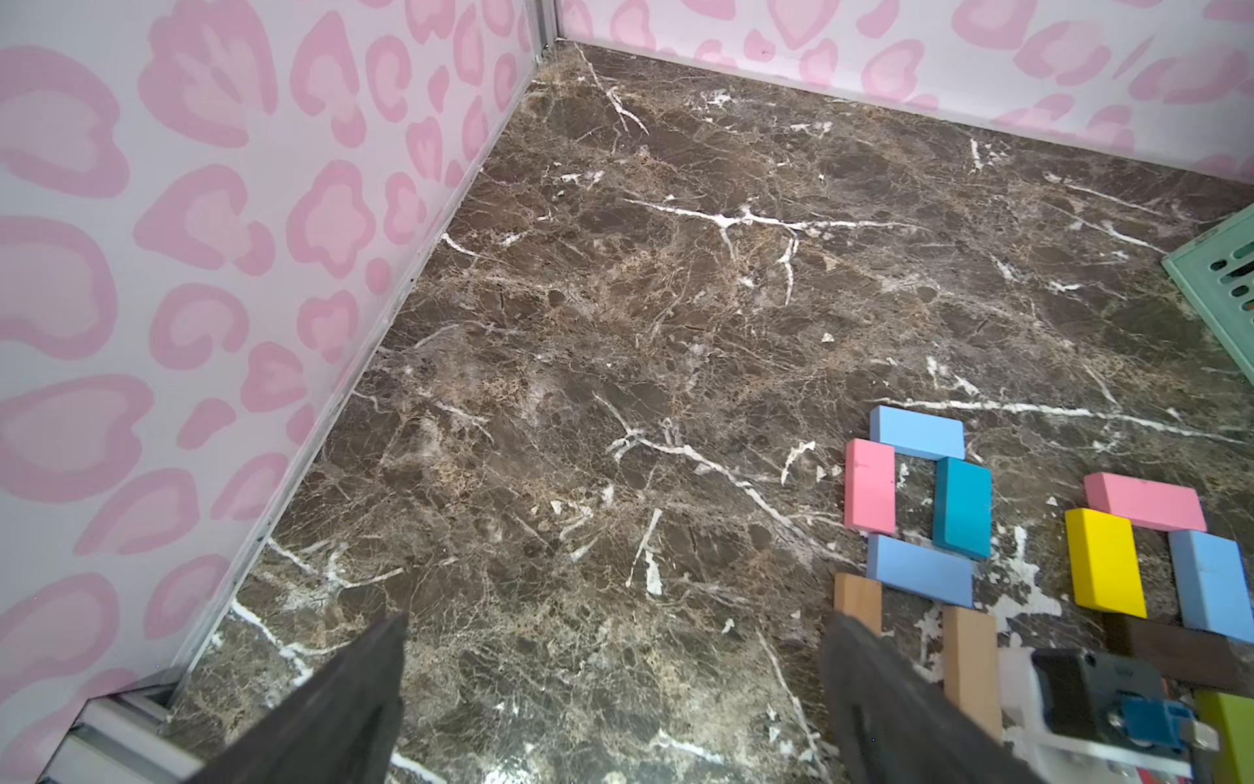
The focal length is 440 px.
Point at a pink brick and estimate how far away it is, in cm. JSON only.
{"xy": [870, 485], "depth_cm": 31.4}
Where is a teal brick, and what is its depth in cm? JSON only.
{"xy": [961, 506], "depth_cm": 30.7}
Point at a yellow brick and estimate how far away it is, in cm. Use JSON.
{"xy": [1103, 567], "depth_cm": 29.0}
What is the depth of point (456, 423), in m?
0.356
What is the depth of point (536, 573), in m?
0.313
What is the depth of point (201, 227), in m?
0.276
